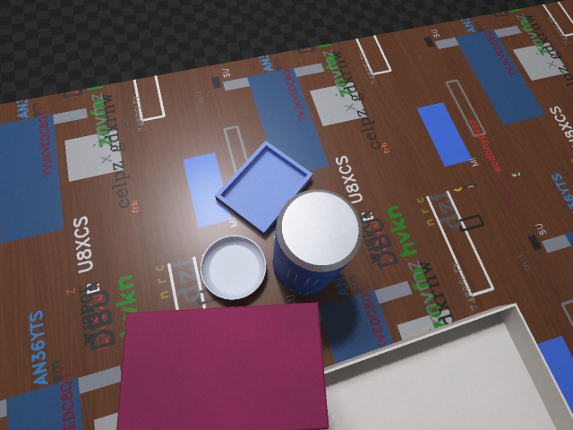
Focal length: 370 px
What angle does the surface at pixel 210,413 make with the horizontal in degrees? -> 0
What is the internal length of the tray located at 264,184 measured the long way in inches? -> 3.1
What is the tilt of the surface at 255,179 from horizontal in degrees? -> 0
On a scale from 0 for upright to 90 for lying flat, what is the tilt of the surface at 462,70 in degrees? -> 90
